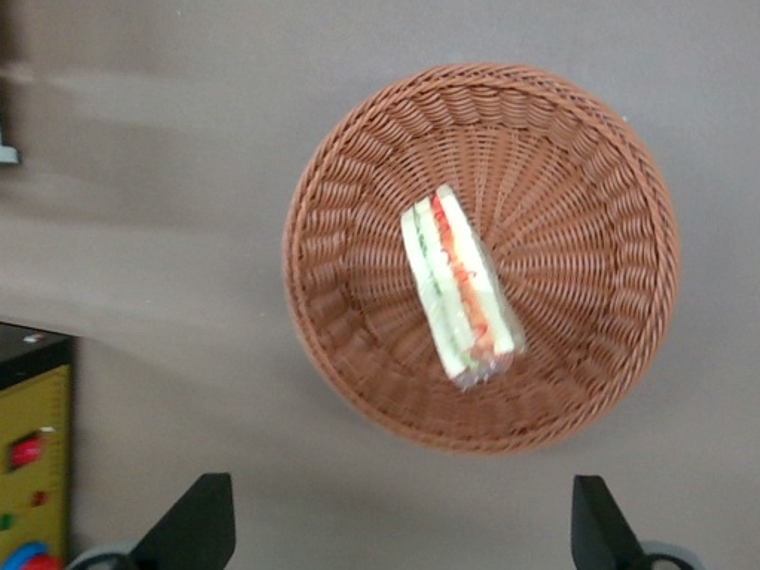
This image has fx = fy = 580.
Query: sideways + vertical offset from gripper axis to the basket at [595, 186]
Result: 12.9 centimeters to the right; 9.0 centimeters up
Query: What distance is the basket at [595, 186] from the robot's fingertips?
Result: 34.8 centimeters
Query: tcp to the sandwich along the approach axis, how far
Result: 23.2 centimeters
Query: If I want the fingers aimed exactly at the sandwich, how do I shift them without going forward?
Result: 1.9 centimeters to the right; 1.9 centimeters up
